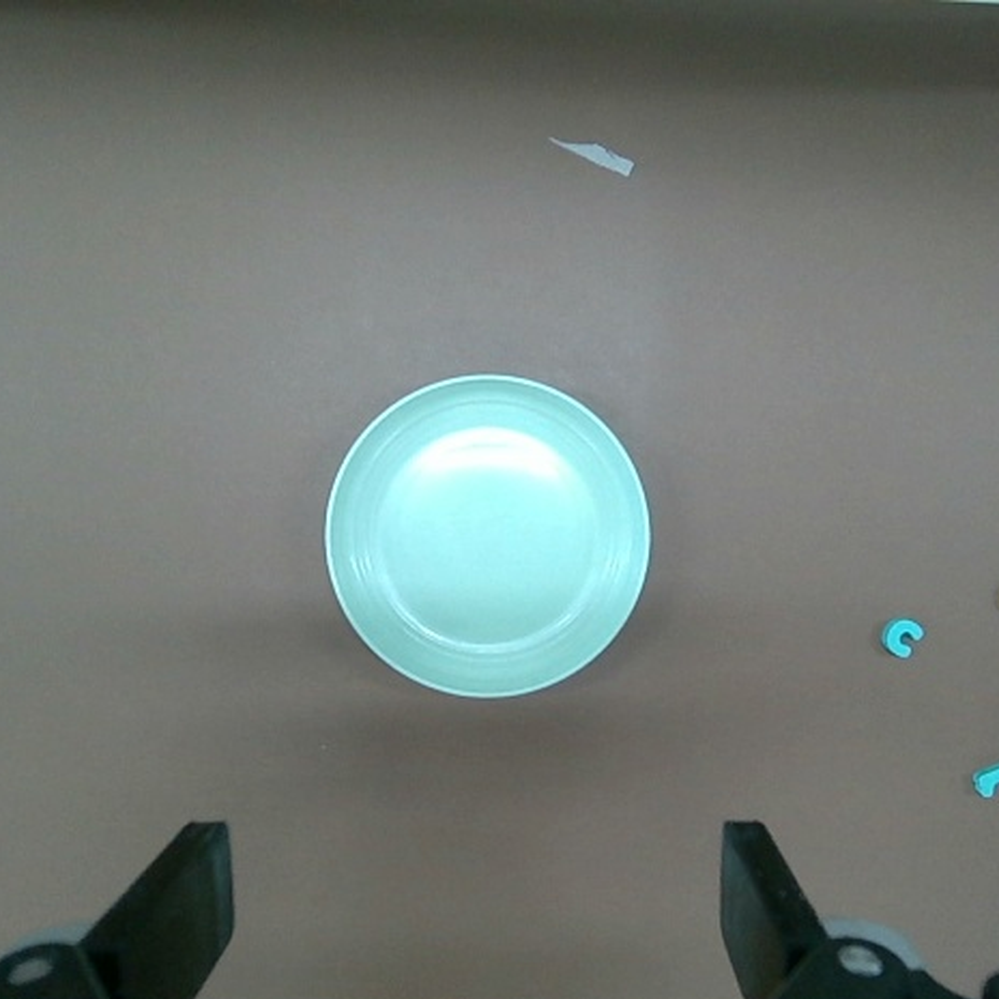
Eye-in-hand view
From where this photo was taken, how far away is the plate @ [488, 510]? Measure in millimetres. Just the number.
525
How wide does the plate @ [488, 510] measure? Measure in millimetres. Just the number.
197
